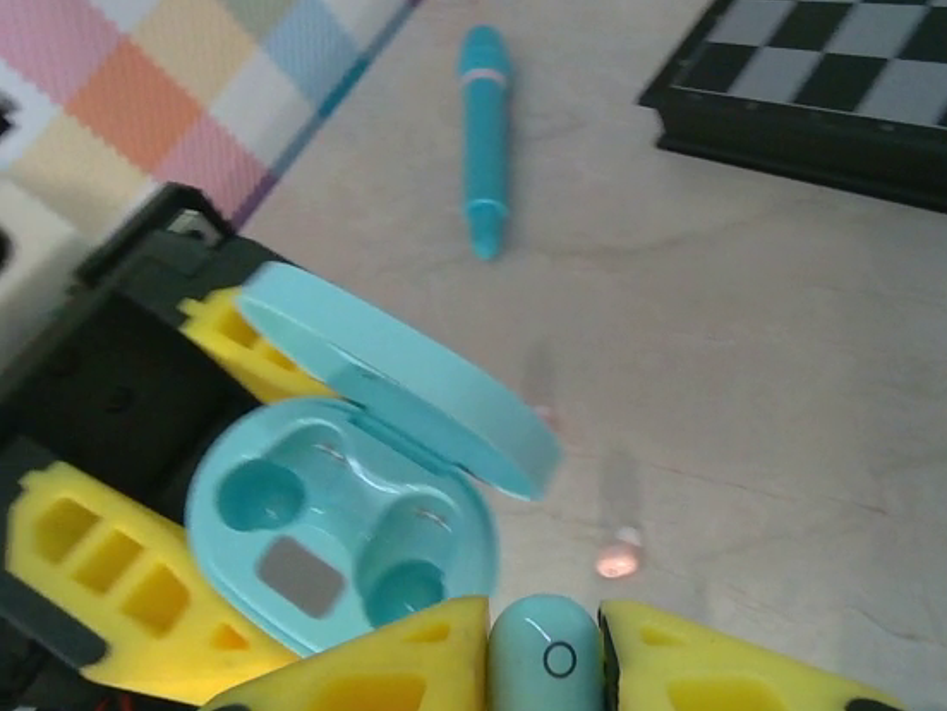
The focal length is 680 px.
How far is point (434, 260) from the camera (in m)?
0.520
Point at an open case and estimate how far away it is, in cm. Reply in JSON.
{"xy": [338, 516], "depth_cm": 11.8}
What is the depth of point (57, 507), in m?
0.123
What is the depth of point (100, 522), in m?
0.122
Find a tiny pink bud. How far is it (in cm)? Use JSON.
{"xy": [616, 562], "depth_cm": 33.5}
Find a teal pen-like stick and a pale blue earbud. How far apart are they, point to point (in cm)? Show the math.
Teal pen-like stick: pixel (484, 138), depth ≈ 51.4 cm
Pale blue earbud: pixel (544, 679), depth ≈ 7.9 cm
Gap across the image ≈ 22.4 cm
Depth gap = 51.4 − 7.9 = 43.5 cm
Total distance = √(gap across the image² + depth gap²) = √(22.4² + 43.5²) = 48.9 cm
